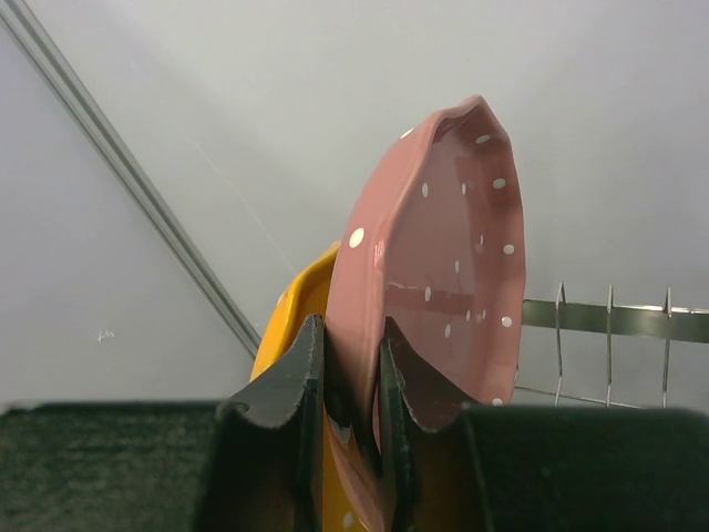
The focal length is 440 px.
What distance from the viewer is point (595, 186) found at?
36.0 cm

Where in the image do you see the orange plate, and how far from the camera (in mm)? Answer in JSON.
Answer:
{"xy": [286, 310], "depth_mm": 183}

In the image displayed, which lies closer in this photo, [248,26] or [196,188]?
[248,26]

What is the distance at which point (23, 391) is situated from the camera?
0.59 meters

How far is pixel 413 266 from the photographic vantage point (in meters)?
0.18

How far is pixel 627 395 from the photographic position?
520 mm

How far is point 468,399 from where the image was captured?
0.08 metres

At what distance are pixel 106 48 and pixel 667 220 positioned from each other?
63.7 cm

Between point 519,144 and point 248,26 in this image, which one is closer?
point 519,144

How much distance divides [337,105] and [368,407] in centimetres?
37.4

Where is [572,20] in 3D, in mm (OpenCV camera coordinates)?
(145, -170, 292)

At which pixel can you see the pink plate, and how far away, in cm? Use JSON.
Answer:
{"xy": [443, 276], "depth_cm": 21.0}

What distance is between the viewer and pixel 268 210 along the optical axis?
596mm

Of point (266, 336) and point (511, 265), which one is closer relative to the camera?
point (266, 336)

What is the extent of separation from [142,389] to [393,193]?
2.459 feet

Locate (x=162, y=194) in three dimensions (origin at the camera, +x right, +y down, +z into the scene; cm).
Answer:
(-32.0, -12.4, 70.2)

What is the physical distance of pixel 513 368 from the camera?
263 mm

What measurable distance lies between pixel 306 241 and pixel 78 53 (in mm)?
386

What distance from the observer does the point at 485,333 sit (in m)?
0.27
